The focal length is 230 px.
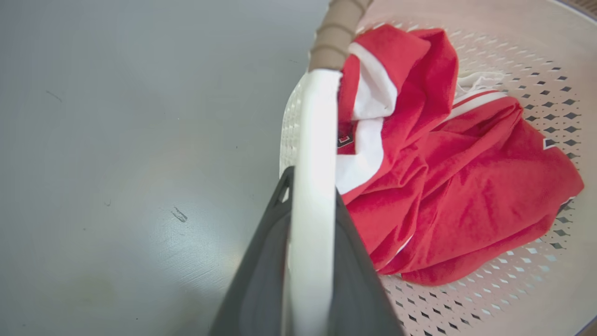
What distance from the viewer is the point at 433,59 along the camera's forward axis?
0.393 ft

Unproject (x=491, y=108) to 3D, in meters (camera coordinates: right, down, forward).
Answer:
(0.167, -0.045, 0.190)

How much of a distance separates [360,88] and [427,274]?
174 mm

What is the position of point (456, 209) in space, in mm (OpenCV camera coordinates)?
(129, 40, 182)

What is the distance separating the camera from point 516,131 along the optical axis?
0.645 ft

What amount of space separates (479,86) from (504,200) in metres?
0.097

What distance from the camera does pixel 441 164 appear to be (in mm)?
185

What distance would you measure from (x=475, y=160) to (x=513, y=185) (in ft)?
0.118

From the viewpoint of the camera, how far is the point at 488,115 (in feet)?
0.627

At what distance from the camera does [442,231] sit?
180mm

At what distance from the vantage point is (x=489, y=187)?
0.182 m

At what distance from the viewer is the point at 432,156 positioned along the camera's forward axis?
0.187 m

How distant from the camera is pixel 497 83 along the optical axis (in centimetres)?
18.3

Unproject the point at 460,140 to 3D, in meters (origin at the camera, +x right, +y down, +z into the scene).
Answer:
(0.136, -0.017, 0.188)

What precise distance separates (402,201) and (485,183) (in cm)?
9.9

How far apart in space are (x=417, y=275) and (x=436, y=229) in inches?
1.79

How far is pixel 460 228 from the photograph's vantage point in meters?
0.180

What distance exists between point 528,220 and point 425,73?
0.153 meters
